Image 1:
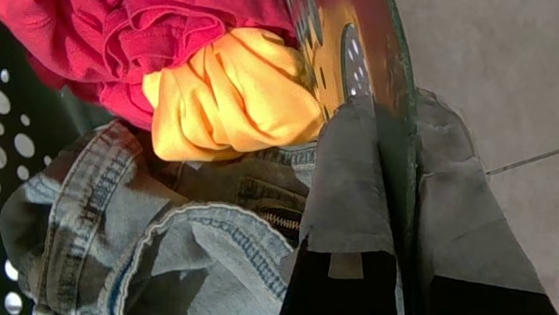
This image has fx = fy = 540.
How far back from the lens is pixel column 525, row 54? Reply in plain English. From where the picture was taken, pixel column 525, row 54 is about 0.418 m away.
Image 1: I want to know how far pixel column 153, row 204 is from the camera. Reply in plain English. Pixel column 153, row 204 has a depth from the camera of 0.264 m.
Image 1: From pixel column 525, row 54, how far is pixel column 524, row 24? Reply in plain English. Straight-line distance, pixel column 525, row 54 to pixel column 524, row 24: 0.025 m.
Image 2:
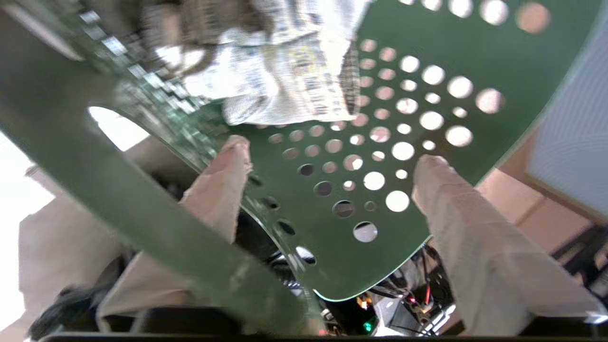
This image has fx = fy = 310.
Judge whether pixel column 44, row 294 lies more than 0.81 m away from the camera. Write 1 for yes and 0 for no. 0
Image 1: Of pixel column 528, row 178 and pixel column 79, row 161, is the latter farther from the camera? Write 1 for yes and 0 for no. 0
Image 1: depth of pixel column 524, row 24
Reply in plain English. Pixel column 524, row 24 appears at a camera distance of 0.413 m.
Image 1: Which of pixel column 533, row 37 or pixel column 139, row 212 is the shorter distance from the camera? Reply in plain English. Comparing pixel column 533, row 37 and pixel column 139, row 212, the smaller distance from the camera belongs to pixel column 139, row 212.
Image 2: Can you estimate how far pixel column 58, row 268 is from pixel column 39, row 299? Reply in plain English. Measured in 3D, the distance from pixel column 39, row 299 to pixel column 58, row 268 is 0.058 m.
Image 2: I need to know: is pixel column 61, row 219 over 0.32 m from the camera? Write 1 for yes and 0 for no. 1
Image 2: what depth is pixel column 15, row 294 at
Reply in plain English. Judging by eye, pixel column 15, row 294 is 0.441 m from the camera.
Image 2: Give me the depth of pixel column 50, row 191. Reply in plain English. The distance from the camera to pixel column 50, row 191 is 0.410 m.
